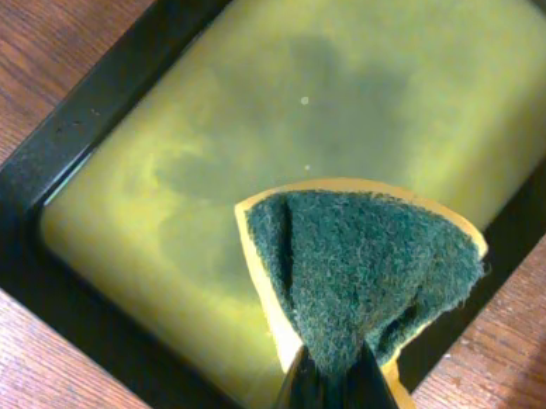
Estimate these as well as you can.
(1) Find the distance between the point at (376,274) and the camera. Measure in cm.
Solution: 9.2 centimeters.
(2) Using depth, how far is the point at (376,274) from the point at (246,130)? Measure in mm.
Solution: 150 millimeters.
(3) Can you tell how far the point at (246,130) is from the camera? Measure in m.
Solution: 0.229 meters.
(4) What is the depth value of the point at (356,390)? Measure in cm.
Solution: 7.1 centimeters.
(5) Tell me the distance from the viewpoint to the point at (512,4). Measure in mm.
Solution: 222 millimeters.
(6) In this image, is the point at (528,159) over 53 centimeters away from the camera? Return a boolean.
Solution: False
